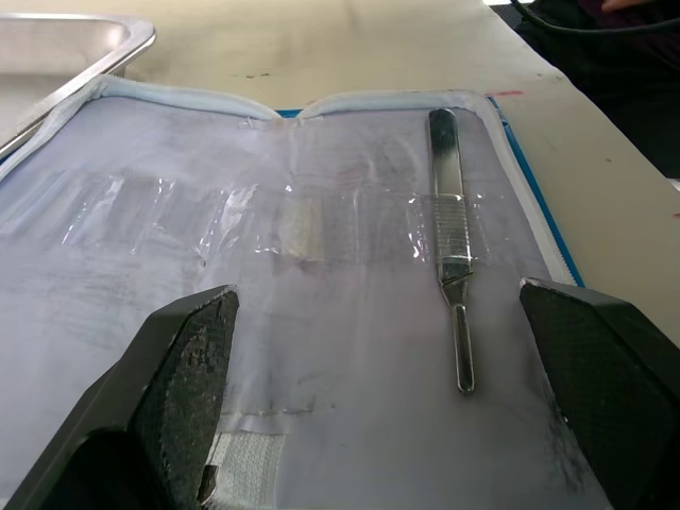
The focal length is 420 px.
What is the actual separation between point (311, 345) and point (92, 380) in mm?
52

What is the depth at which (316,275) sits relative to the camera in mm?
117

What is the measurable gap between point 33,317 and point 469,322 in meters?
0.114

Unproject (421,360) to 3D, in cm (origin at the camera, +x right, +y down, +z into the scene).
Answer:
(1.9, 2.5, 9.8)

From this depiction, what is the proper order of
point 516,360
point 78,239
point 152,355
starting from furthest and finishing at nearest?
point 78,239 → point 516,360 → point 152,355

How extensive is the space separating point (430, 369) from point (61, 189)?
141 millimetres

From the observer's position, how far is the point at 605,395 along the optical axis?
0.069m

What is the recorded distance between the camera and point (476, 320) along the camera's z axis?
10.5 centimetres

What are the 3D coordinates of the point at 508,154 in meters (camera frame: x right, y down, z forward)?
(0.062, -0.037, 0.153)

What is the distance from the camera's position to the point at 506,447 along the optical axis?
0.083 m

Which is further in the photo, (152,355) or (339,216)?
(339,216)

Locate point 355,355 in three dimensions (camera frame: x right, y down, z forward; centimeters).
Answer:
(0.3, 2.4, 9.8)

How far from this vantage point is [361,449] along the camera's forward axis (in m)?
0.085

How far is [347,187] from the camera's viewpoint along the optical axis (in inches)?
5.63

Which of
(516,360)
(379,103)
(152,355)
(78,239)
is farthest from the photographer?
(379,103)

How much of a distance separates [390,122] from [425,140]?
0.080 feet

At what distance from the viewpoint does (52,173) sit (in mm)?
155

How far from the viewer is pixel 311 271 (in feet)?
0.388

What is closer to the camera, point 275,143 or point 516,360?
point 516,360

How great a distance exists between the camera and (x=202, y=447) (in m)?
0.072

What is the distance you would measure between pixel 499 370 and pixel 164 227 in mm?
106

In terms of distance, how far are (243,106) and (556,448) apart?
169mm
